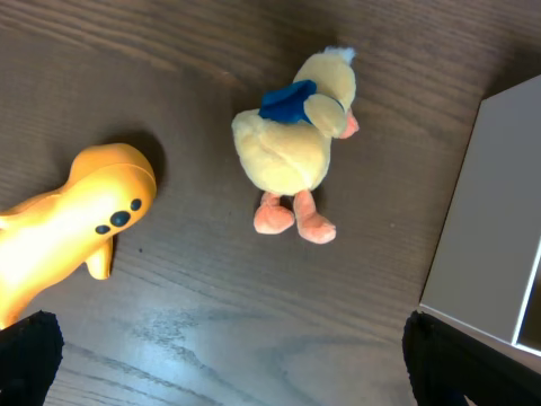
Q: which direction does the yellow plush duck at (284, 131) need to go to line up with the gripper, right or left as seen in the picture?
A: left
Q: Direction check: does moving the yellow plush duck at (284, 131) to the orange toy at (51, 235) mean going left or right in the image?
A: left
Q: Is 40 cm forward too far, in the sense that the gripper's fingertips would go past the yellow plush duck at (284, 131)?
A: yes
